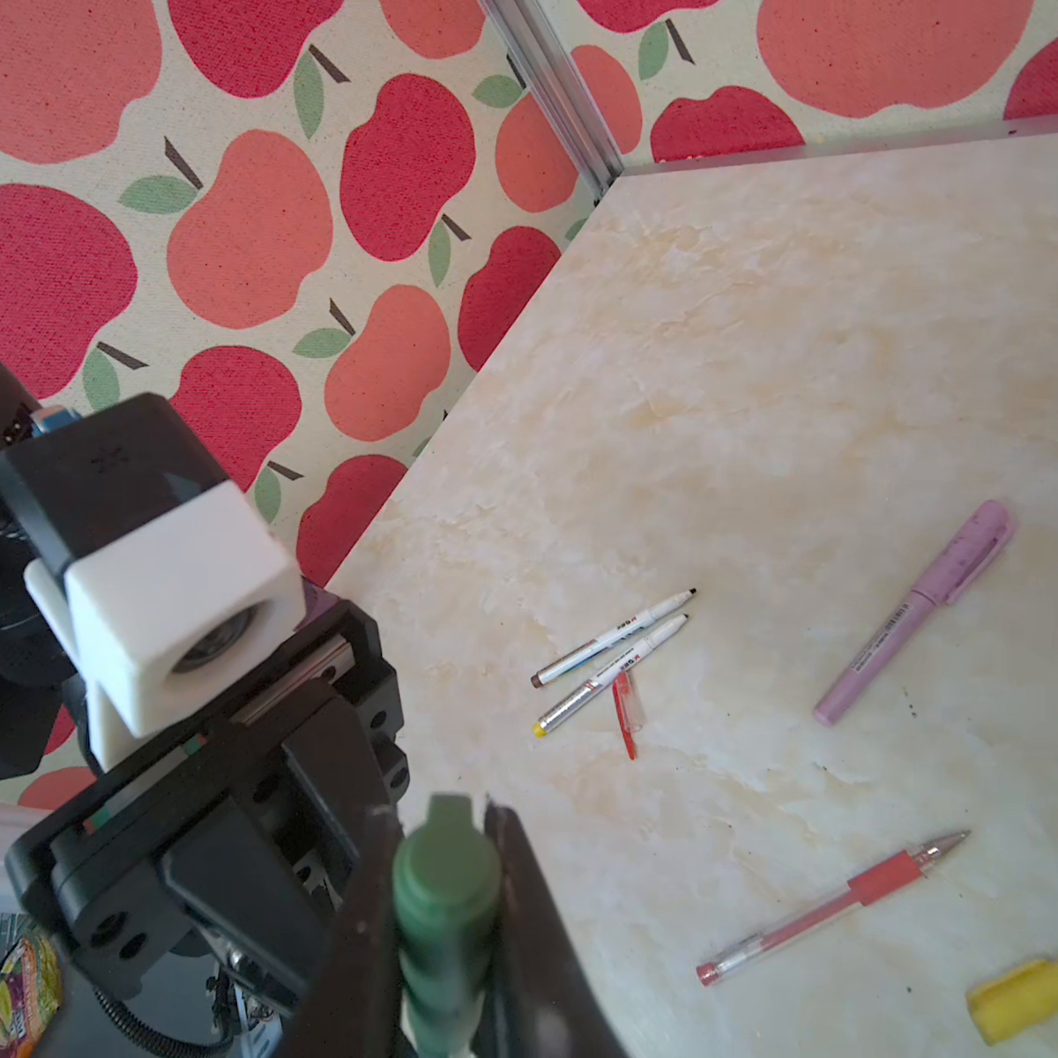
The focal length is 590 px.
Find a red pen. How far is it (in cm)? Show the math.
Position in the image: (895, 872)
Edges: (700, 980), (969, 832)
Size in the image = √((969 − 700)² + (980 − 832)²) = 307 px
Physical size ≈ 13.9 cm
Distance = focal length × physical size ÷ size in the image = 590 × 13.9 ÷ 307 = 26.7 cm
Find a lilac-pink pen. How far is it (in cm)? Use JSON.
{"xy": [989, 526], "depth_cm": 29.9}
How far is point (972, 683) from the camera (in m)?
0.283
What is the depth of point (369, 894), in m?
0.073
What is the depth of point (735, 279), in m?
0.510
